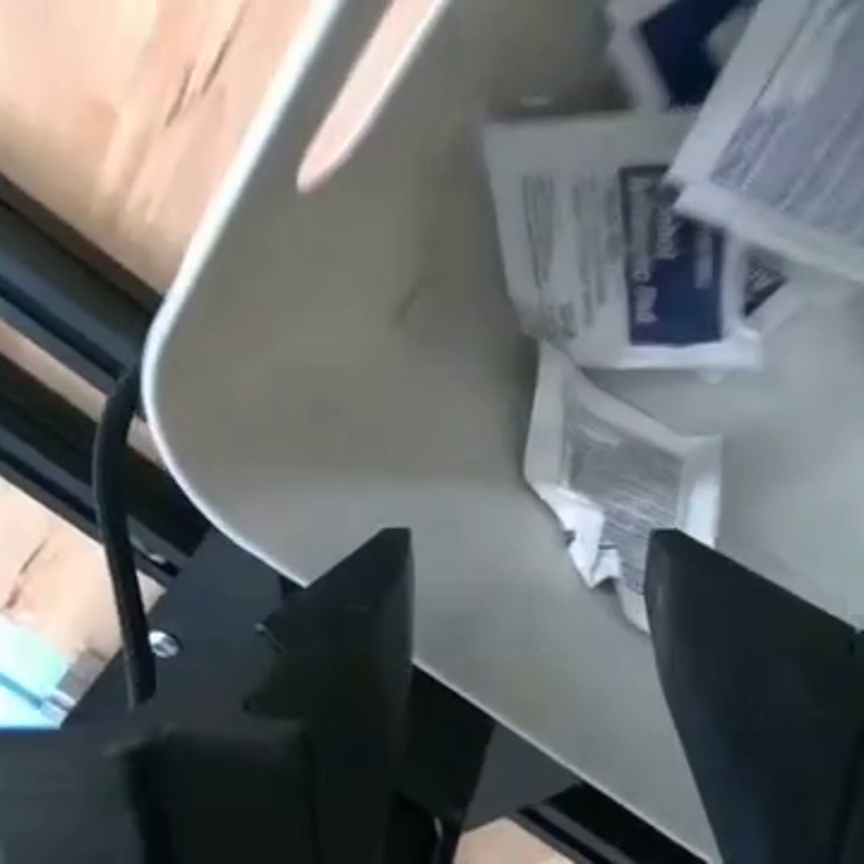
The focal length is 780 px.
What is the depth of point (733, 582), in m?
0.088
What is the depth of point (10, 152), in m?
0.181
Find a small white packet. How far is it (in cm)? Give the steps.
Position in the image: (625, 277)
Edges: (611, 117), (631, 368)
Size in the image = √((631 - 611)² + (368 - 117)²) = 252 px
Real size ≈ 5.0 cm
Distance from the camera = focal length · real size / size in the image = 780 · 5.0 / 252 = 15.5 cm
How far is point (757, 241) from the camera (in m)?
0.131
